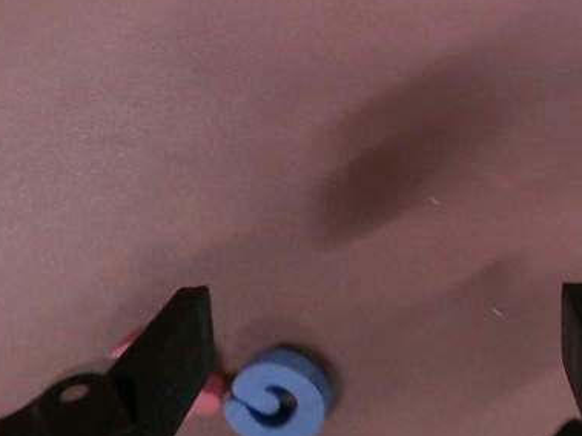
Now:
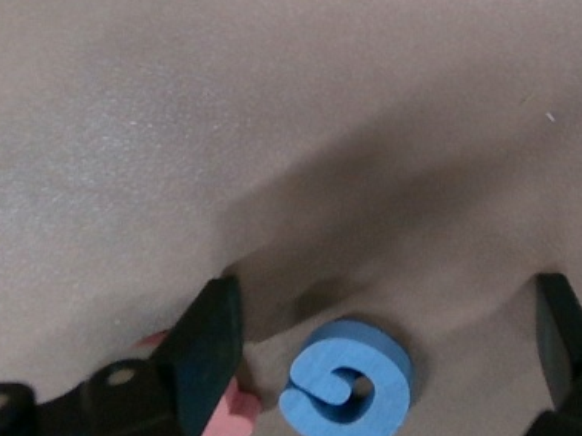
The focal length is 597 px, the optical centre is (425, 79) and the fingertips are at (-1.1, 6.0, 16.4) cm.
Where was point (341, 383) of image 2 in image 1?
[272, 398]
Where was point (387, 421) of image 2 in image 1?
[307, 427]
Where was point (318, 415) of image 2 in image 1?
[254, 421]
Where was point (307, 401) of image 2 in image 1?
[246, 410]
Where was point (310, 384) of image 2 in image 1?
[248, 398]
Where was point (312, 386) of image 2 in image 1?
[250, 399]
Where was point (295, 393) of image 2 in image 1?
[236, 405]
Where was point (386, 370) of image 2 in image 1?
[307, 390]
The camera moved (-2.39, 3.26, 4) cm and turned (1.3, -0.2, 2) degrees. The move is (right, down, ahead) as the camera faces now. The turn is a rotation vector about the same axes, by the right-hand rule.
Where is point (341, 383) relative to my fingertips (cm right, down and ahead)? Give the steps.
Same point in image 1: (272, 398)
Lens distortion: small
Without the rotation = (272, 398) rotated by (-1.3, 0.2, -2) degrees = (284, 421)
Shift in x = 284 - 341 = -57 px
Pixels from centre = 284 - 425 = -141 px
Depth = (focal length * move right - pixels from centre * move ahead) / shift = (597 * (-2.39) - (-141) * 4) / (-57) = (-1426.83 - (-564)) / (-57) = -862.83 / (-57) = 15.1 cm
Right of the camera = (x - centre x) * depth / focal length = (341 - 425) * 15.1 / 597 = -2.1 cm
Down from the camera = (y - centre y) * depth / focal length = (383 - 79) * 15.1 / 597 = 7.7 cm
Offset = (right, down, depth) - fingertips = (-2.1, 7.7, 15.1) - (-1.1, 6.0, 16.4) = (-1.0, 1.7, -1.3) cm
If I closed now, would that point be between the fingertips? maybe
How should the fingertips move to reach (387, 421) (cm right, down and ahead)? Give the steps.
Same point in image 1: (307, 427)
Lens distortion: small
Without the rotation = (307, 427) rotated by (-1.3, 0.2, -2) degrees = (320, 449)
Shift in x = 320 - 387 = -67 px
Pixels from centre = 320 - 425 = -105 px
Depth = (focal length * move right - pixels from centre * move ahead) / shift = (597 * (-2.39) - (-105) * 4) / (-67) = (-1426.83 - (-420)) / (-67) = -1006.83 / (-67) = 15.0 cm
Right of the camera ~ -1.0 cm
Down from the camera ~ 8.7 cm
Offset = (right, down, depth) - fingertips = (-1.0, 8.7, 15.0) - (-1.1, 6.0, 16.4) = (0.1, 2.7, -1.4) cm
If I closed now, would that point be between the fingertips? no
